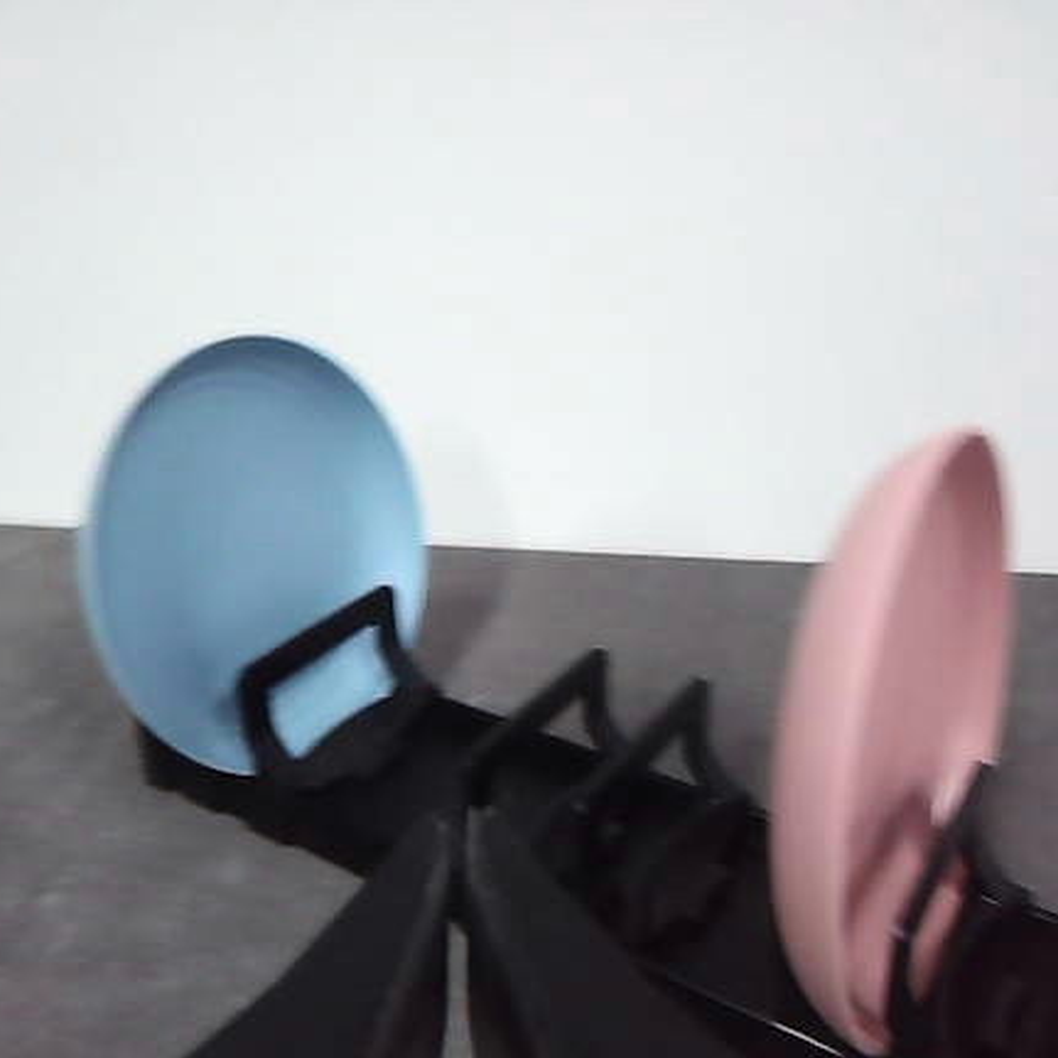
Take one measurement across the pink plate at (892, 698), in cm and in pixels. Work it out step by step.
True size ≈ 17.3 cm
Edges: (830, 1020), (947, 433)
Size in pixels = √((947 − 830)² + (1020 − 433)²) = 599 px
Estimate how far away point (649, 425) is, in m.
0.721
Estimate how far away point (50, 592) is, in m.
0.726
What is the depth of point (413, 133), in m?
0.675
